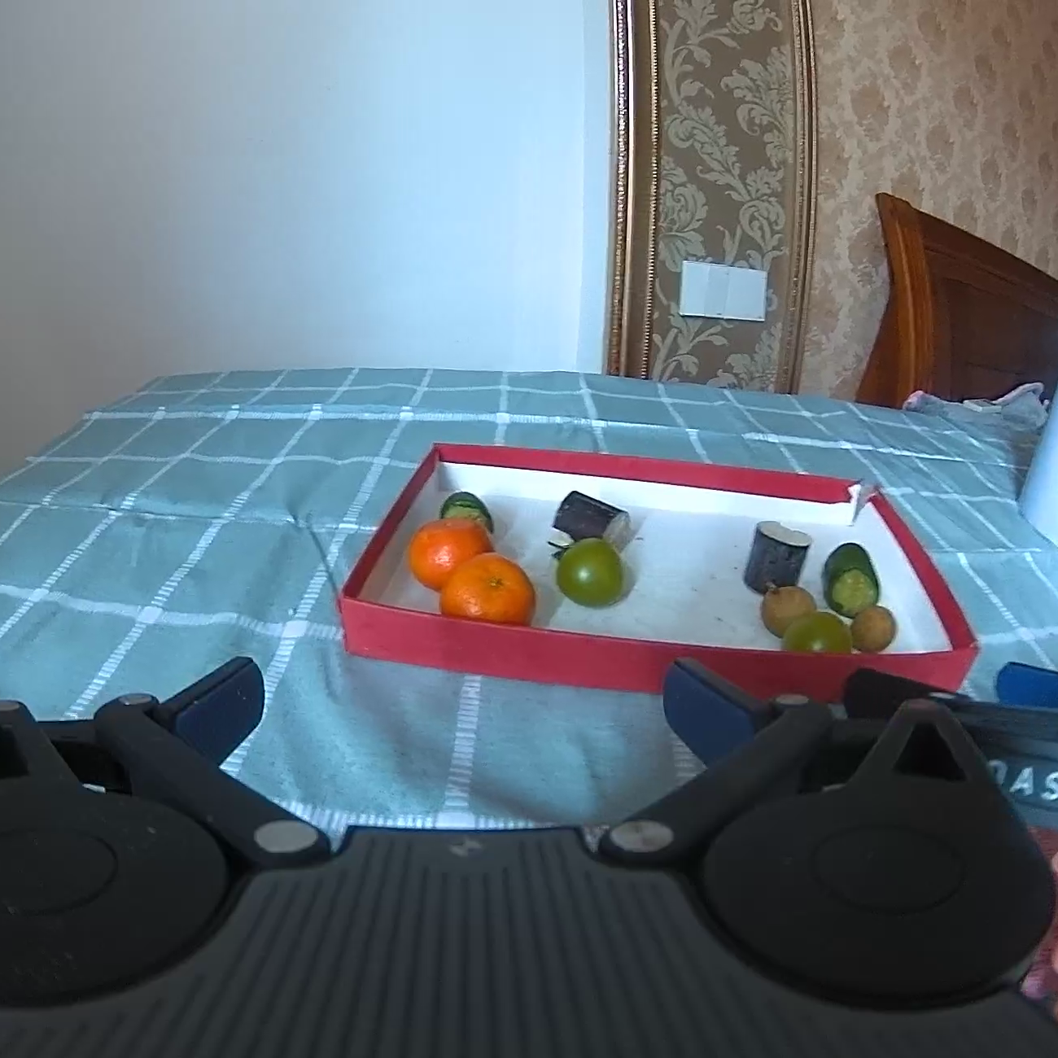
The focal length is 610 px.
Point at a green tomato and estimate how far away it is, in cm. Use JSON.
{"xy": [592, 574], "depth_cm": 28.9}
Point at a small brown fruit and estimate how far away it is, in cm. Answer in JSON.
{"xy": [781, 604], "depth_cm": 26.9}
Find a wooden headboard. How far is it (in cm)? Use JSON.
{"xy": [967, 332], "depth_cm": 93.3}
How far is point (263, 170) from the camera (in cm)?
75.7
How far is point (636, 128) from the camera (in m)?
0.727
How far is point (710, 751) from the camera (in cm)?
10.9
